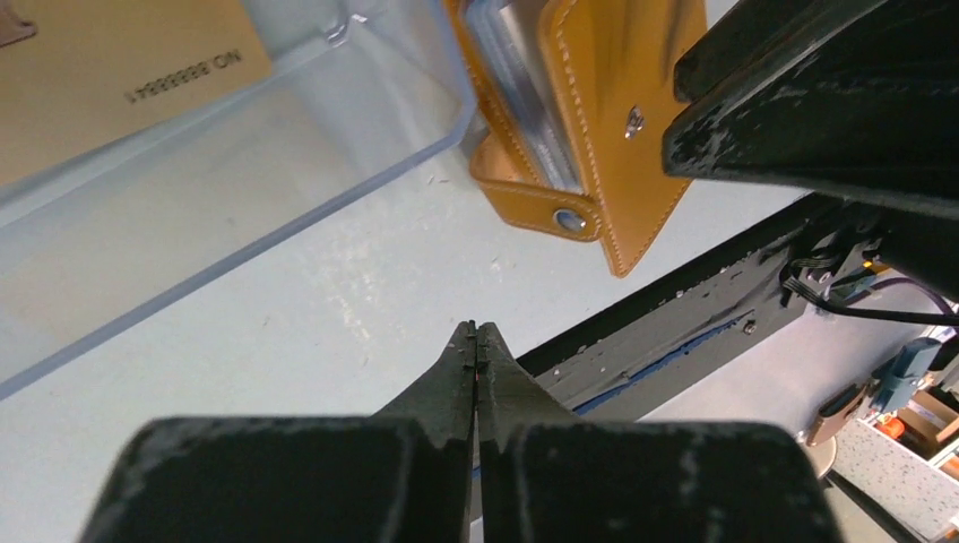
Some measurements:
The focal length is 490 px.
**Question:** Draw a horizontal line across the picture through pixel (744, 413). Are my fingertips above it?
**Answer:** yes

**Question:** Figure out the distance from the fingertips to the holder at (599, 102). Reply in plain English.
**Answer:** roughly 2.9 in

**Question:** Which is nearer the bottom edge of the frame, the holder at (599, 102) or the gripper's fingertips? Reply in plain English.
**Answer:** The gripper's fingertips are nearer the bottom of the frame than the holder at (599, 102).

